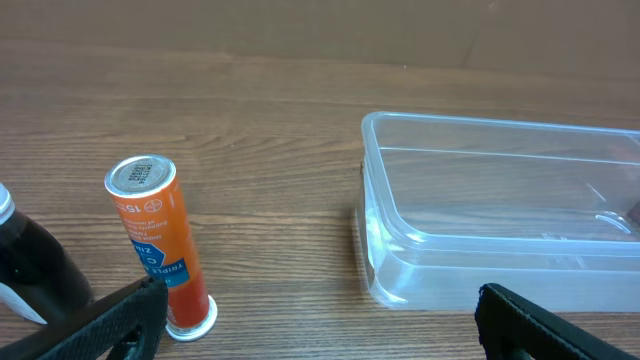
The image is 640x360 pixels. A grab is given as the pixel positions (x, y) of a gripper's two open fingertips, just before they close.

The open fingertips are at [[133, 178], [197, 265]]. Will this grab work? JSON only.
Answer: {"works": true}

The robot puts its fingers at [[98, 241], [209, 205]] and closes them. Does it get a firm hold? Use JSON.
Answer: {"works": true}

